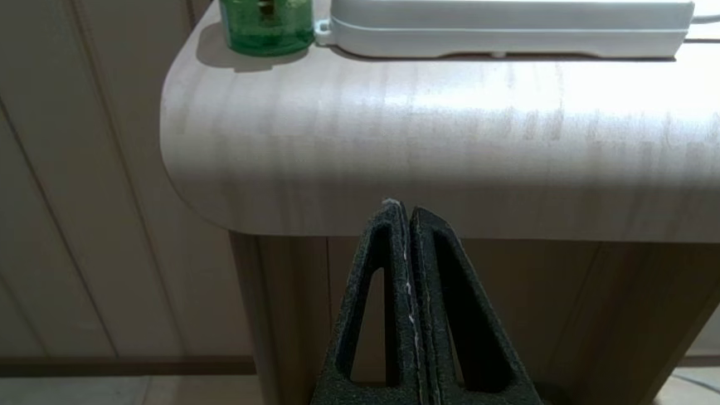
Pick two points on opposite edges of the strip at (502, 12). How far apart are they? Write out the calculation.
Real span ≈ 16.8 cm
Opposite edges: (330, 12), (693, 12)
Span in the image = 693 - 330 = 363 px
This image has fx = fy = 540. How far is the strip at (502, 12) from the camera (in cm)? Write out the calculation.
Depth = focal length × real span / span in the image = 540 × 16.8 / 363 = 25.0 cm
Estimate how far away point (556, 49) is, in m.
0.260
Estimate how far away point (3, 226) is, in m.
0.813
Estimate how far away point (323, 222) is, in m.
0.261
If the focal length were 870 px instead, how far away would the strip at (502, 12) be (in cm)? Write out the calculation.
Depth = focal length × real span / span in the image = 870 × 16.8 / 363 = 40.3 cm
